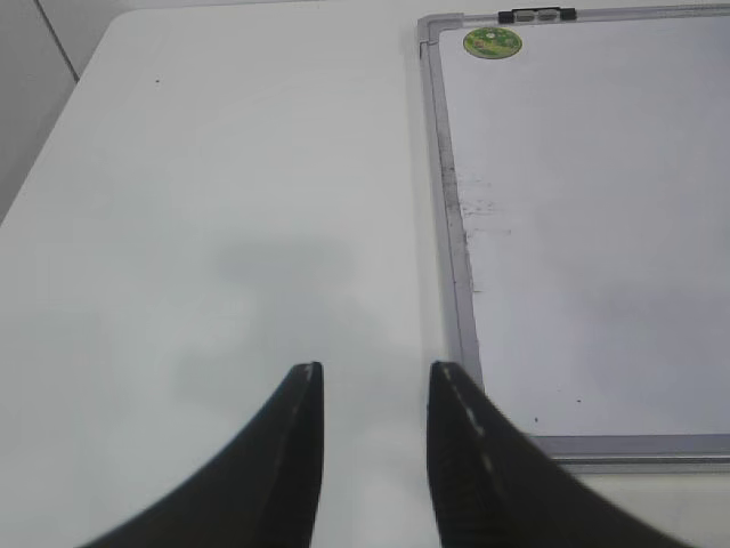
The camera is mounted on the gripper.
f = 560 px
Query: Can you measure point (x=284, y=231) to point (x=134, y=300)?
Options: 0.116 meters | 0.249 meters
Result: 0.116 meters
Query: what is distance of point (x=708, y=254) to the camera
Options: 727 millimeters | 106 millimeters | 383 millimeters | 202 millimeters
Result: 383 millimeters
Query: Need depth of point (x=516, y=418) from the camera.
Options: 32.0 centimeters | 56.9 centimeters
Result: 32.0 centimeters
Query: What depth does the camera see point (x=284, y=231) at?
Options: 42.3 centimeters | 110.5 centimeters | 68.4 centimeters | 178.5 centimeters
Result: 42.3 centimeters
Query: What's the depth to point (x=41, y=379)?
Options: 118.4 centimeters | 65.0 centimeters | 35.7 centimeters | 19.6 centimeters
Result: 35.7 centimeters
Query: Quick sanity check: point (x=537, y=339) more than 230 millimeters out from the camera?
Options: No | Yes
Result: Yes
